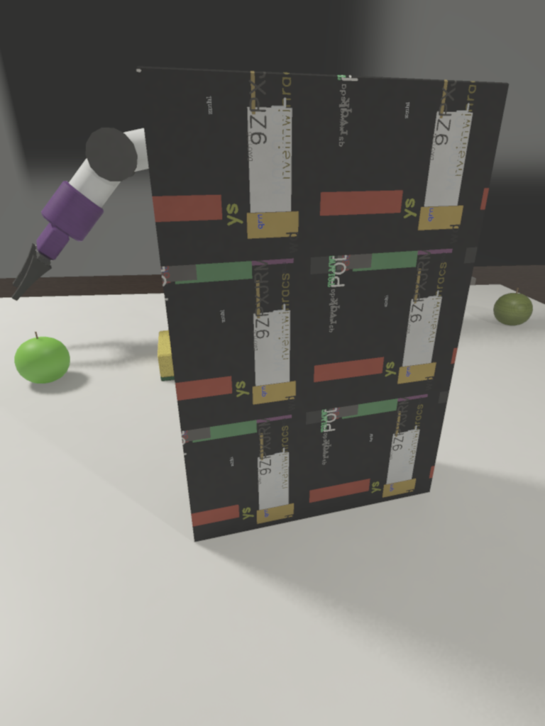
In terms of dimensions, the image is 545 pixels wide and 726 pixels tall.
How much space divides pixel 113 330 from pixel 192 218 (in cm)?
57.8

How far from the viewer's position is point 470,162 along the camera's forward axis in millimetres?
253

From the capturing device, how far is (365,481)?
0.342 metres

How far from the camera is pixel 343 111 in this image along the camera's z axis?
0.223 m

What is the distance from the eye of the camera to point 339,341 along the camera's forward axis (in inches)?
11.05

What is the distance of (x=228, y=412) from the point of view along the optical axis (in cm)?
28.1

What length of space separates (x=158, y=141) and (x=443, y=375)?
9.71 inches

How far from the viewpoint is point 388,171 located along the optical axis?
0.795 feet

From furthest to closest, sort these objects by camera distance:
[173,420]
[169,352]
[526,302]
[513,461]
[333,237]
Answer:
[526,302] > [169,352] > [173,420] > [513,461] > [333,237]

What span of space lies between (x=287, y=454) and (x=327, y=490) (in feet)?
0.177

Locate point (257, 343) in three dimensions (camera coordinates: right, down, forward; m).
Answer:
(-0.010, -0.012, 0.266)

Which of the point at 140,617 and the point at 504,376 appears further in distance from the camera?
the point at 504,376

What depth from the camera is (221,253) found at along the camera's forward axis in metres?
0.237

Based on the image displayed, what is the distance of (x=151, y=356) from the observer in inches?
25.30

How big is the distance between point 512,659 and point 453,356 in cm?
19.0

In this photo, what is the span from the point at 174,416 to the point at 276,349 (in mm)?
255

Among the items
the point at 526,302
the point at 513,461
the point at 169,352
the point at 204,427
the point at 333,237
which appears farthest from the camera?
the point at 526,302

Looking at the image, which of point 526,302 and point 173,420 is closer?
point 173,420

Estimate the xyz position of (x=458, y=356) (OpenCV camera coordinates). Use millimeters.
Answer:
(281, -9, 630)

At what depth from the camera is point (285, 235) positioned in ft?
0.795

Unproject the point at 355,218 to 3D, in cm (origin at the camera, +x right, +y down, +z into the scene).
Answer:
(4.9, -8.6, 24.9)

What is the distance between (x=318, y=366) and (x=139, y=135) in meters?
0.481
